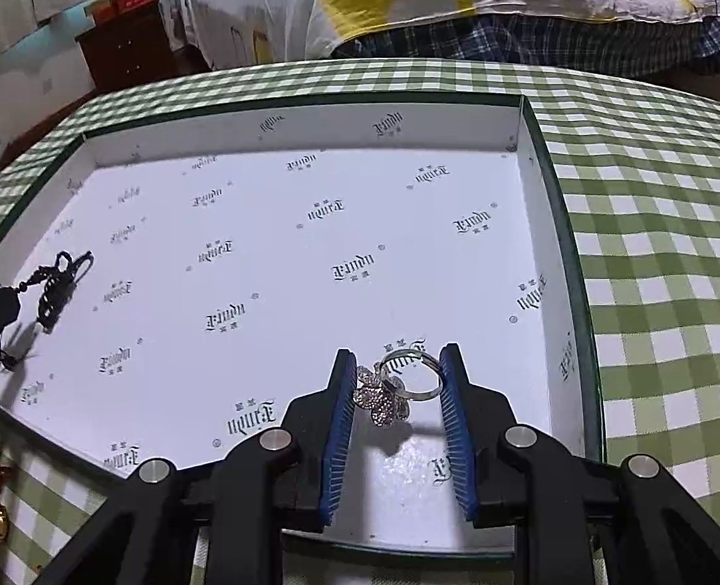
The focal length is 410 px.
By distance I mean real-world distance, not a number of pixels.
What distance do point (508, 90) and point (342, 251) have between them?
23.2cm

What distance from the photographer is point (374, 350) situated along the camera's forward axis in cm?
14.8

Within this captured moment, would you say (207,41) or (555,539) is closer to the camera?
(555,539)

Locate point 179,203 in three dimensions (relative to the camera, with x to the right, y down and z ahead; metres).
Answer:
(-0.108, -0.051, 0.222)

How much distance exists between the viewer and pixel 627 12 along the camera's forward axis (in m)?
0.523

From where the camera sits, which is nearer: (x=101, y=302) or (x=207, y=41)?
(x=101, y=302)

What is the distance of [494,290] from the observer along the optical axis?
156 mm

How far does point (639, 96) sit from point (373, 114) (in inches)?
10.68

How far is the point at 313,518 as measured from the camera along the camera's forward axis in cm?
6.6

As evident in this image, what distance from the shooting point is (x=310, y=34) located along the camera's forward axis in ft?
1.246

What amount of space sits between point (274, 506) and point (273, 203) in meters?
0.169

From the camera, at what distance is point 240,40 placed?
2.167ft

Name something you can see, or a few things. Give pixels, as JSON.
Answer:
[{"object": "flower ring", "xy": [393, 390]}]

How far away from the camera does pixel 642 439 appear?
11.0cm

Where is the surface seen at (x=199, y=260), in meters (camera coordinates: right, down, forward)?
(-0.079, -0.014, 0.190)

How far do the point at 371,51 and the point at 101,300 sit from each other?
0.382 m

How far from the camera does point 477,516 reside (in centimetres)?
6.6

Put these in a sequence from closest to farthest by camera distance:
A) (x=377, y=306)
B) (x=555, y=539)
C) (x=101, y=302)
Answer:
(x=555, y=539) < (x=377, y=306) < (x=101, y=302)
